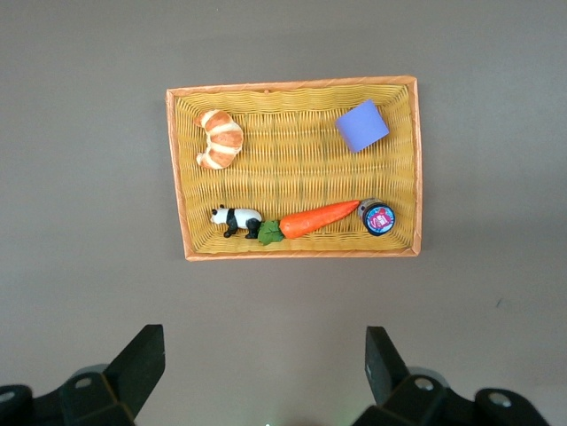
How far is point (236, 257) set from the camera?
58.3 centimetres

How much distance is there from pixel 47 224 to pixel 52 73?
0.282m

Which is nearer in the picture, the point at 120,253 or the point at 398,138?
the point at 398,138

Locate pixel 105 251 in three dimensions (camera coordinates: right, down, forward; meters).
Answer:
(-0.350, 0.067, 0.661)

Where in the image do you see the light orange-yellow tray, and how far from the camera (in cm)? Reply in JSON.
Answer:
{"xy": [178, 177], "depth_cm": 57.1}

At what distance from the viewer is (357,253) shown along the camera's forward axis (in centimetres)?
57.0

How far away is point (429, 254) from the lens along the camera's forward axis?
624 mm

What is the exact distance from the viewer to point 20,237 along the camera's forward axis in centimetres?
66.8

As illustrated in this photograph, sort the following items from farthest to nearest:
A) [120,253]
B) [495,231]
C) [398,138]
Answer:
[120,253]
[495,231]
[398,138]

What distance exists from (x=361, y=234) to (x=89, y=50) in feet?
1.910

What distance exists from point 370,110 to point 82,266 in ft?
1.991

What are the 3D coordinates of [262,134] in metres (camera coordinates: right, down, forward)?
(-0.042, -0.145, 0.606)

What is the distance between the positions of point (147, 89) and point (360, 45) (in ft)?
1.243

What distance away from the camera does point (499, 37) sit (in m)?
0.561

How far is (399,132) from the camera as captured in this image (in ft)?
1.852

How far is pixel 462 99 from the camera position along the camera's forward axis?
1.901ft

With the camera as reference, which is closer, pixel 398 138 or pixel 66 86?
pixel 398 138

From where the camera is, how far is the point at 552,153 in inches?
22.97
